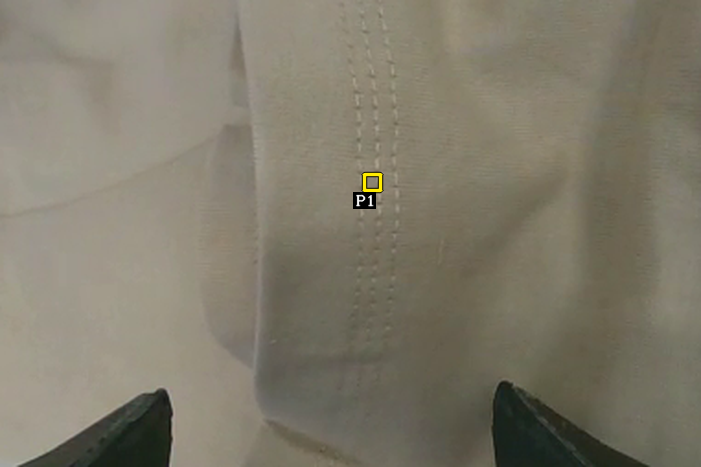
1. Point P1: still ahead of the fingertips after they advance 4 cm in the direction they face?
no
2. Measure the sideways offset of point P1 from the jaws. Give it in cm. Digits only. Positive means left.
-0.8
